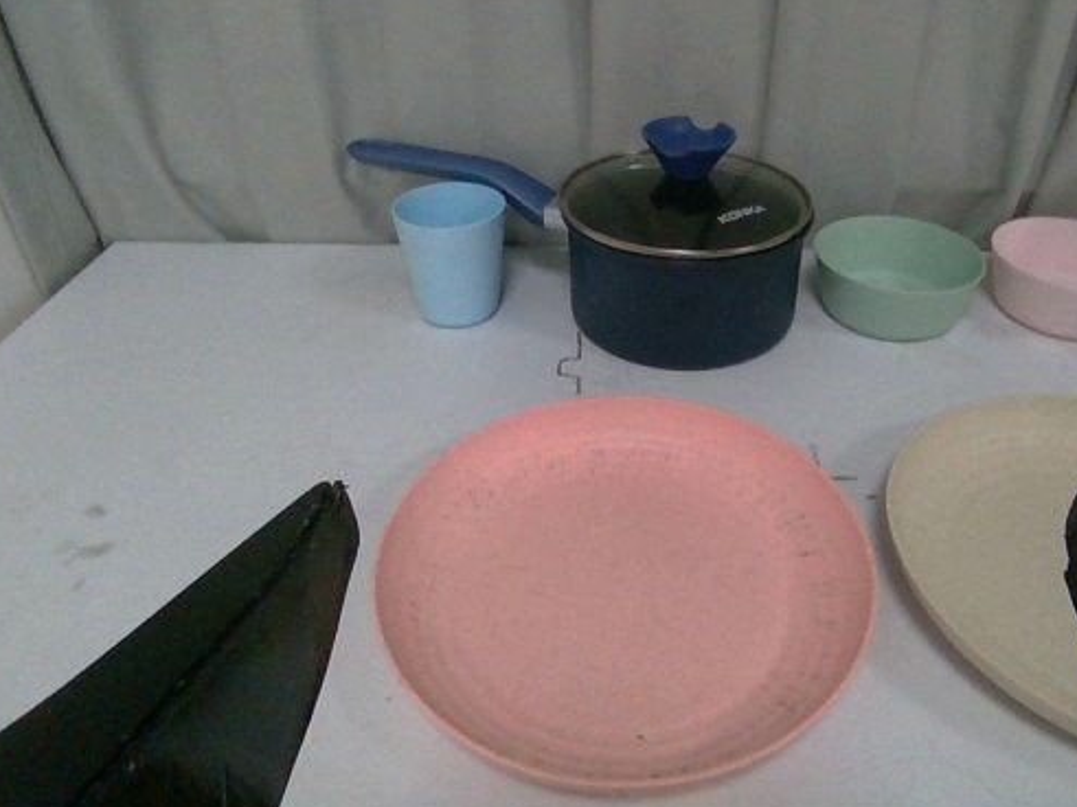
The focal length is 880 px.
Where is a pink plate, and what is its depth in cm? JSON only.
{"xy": [624, 593], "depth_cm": 41.9}
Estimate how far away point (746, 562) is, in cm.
43.6
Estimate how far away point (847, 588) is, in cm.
40.0
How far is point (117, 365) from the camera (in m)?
0.584
